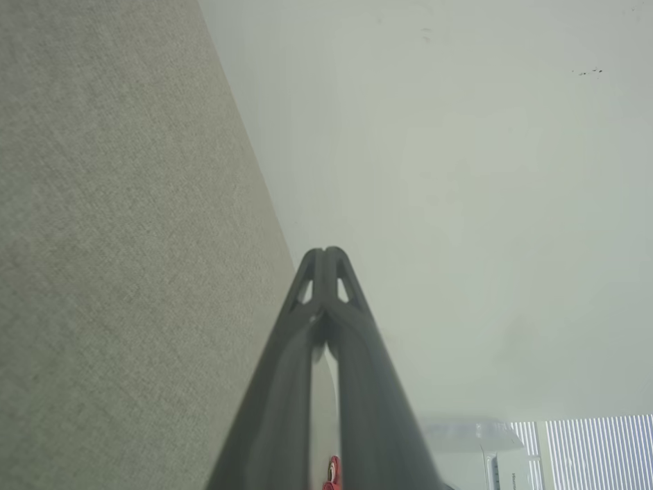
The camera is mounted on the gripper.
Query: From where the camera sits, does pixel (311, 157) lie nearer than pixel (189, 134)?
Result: No.
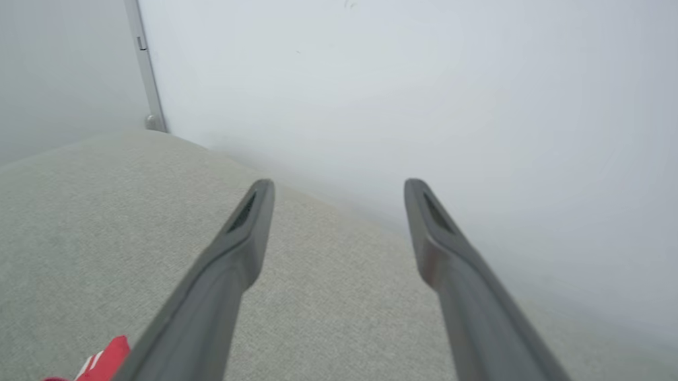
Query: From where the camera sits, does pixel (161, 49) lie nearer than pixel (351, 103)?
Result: No.
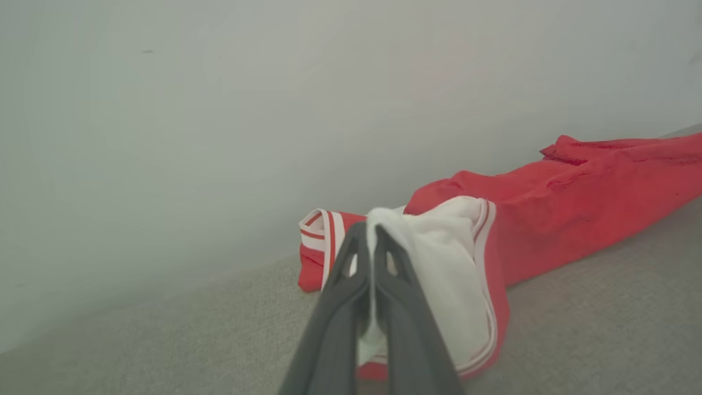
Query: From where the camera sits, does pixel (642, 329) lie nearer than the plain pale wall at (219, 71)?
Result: Yes.
